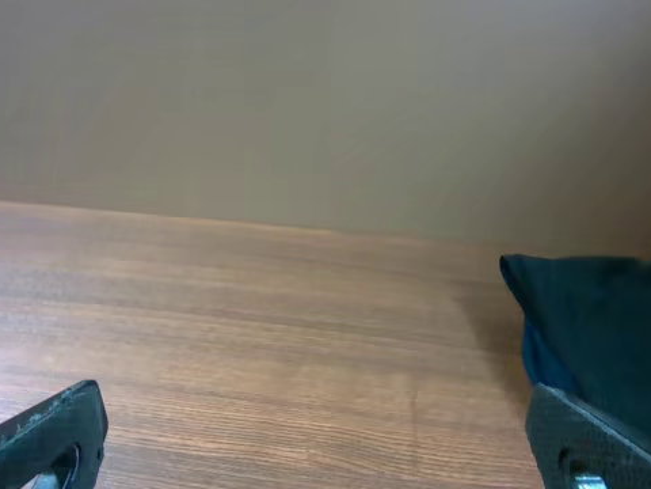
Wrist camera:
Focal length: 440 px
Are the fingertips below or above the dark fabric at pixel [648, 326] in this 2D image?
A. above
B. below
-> B.
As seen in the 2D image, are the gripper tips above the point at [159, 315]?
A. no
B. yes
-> A.
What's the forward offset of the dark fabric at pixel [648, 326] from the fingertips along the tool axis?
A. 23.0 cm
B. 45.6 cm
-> A.
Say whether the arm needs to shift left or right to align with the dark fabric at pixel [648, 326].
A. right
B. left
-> A.
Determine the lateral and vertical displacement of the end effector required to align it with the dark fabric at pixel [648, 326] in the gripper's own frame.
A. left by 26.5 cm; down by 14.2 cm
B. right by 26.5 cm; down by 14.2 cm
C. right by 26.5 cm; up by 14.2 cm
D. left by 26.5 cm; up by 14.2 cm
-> B.
